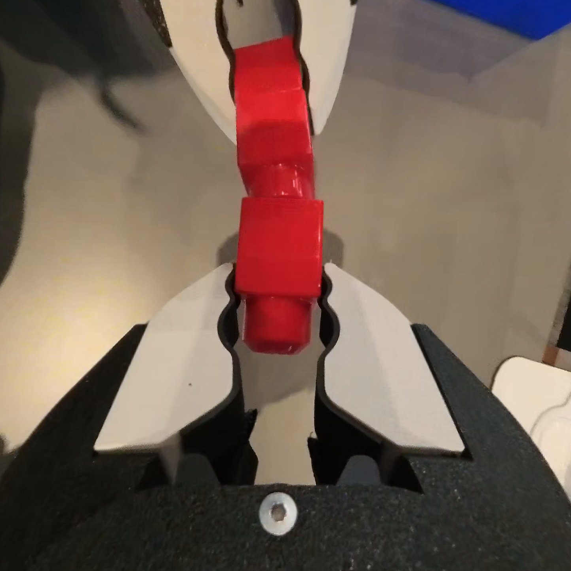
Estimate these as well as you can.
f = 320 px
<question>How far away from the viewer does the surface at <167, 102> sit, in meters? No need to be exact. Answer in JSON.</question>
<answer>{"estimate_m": 0.24}</answer>
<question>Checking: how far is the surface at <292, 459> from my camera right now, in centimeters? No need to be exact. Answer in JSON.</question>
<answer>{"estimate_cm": 28}</answer>
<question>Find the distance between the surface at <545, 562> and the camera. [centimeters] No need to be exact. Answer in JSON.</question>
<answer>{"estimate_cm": 5}</answer>
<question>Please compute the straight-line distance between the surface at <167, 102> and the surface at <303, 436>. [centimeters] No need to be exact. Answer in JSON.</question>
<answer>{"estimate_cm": 30}</answer>
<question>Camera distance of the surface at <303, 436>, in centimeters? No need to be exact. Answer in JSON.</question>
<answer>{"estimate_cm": 29}</answer>
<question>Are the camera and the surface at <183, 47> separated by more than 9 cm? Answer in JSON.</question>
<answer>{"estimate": true}</answer>
